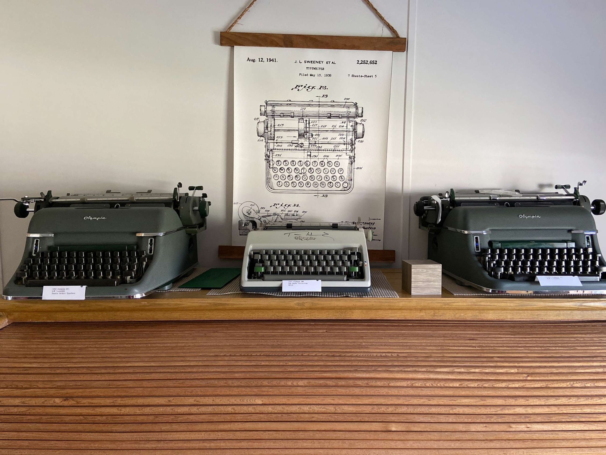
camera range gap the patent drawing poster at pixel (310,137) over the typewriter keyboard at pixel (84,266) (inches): 12.0
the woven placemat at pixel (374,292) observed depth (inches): 38.4
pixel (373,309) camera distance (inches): 36.7
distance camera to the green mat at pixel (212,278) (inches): 42.5
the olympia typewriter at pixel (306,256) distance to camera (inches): 39.1
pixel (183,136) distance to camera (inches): 48.9
